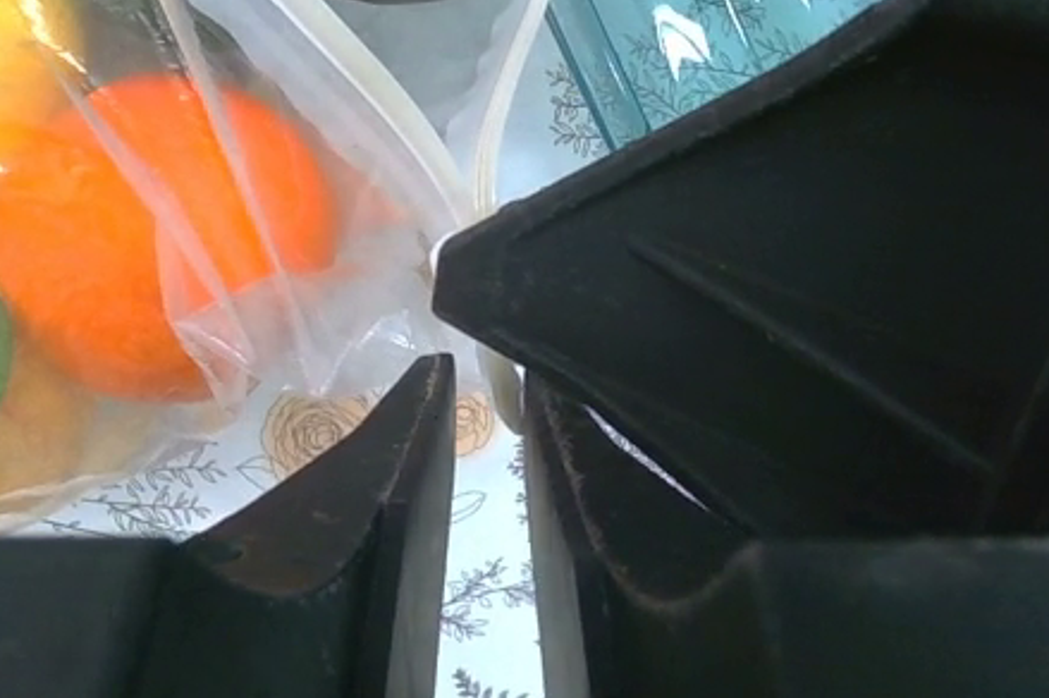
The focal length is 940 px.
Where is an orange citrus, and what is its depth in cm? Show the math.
Pixel: (91, 233)
Edge pixels: (44, 347), (271, 111)
Size in the image = sqrt((271 - 44)**2 + (347 - 111)**2) = 327 px
True size ~ 7.2 cm
Distance from the camera = focal length * true size / size in the image = 940 * 7.2 / 327 = 20.7 cm
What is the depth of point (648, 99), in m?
0.30
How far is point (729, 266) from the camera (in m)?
0.11
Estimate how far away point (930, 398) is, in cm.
9.0
